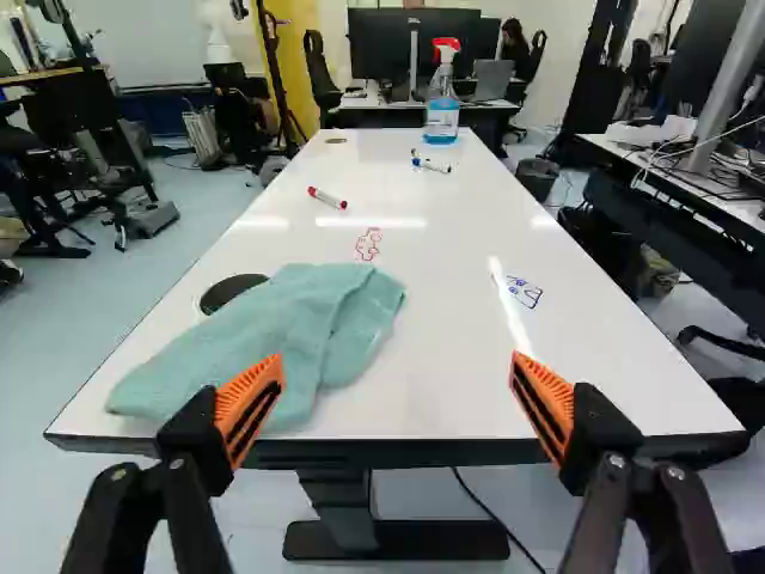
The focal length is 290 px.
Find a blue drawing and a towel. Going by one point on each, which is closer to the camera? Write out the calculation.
Blue drawing: at (524, 291), depth ~ 37.4 cm
Towel: at (294, 328), depth ~ 27.1 cm
Compare the depths: 27.1 < 37.4
Closer to the camera: towel
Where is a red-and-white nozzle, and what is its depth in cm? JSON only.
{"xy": [446, 50], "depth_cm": 76.8}
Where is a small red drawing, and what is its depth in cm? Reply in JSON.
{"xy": [367, 245], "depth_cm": 46.0}
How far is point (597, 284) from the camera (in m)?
0.388
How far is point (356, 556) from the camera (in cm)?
72.1
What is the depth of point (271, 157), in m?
2.926
